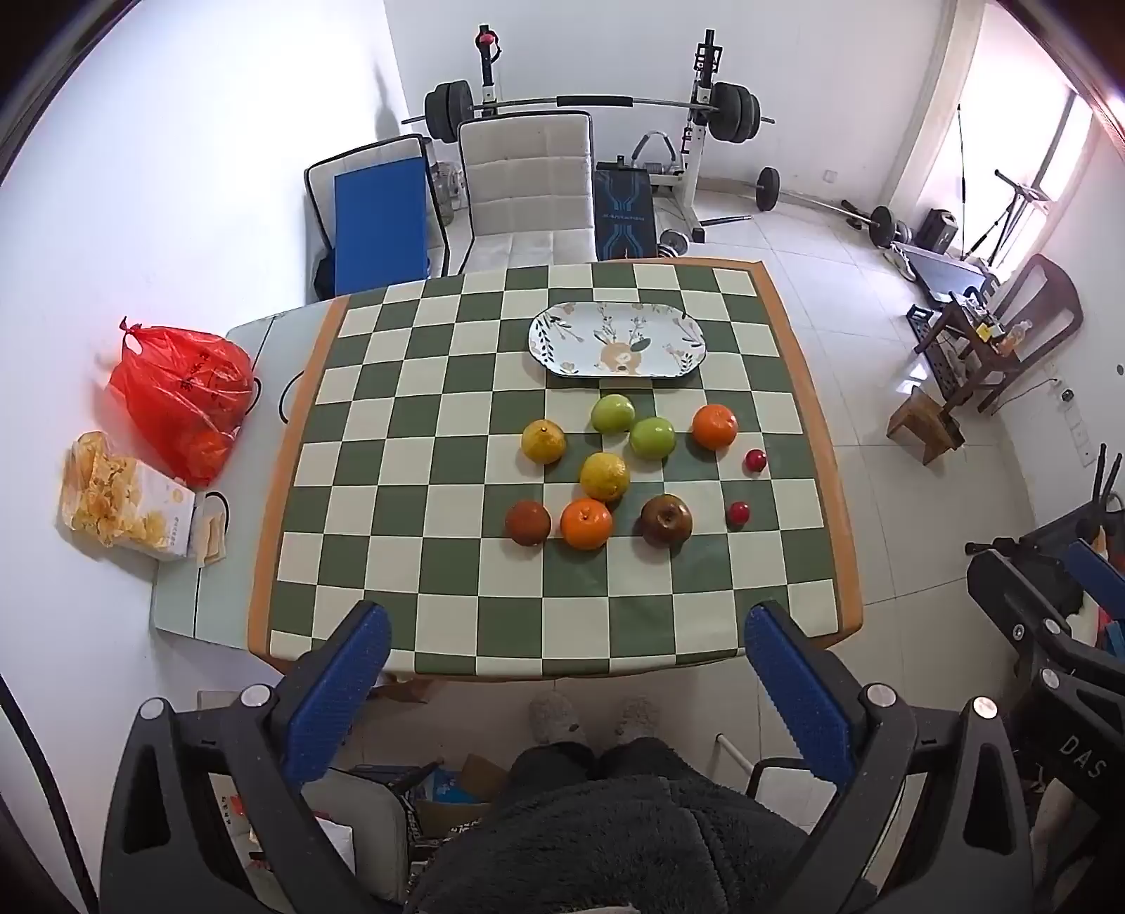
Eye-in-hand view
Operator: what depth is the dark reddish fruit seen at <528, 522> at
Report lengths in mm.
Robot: 505
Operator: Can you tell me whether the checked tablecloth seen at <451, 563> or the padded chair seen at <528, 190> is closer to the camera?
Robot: checked tablecloth
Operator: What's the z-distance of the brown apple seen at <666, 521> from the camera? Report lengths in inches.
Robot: 19.3
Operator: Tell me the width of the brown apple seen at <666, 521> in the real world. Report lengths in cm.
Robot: 6.6
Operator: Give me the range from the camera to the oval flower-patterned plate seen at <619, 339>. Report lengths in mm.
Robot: 652
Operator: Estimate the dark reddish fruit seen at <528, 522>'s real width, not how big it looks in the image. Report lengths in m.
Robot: 0.055
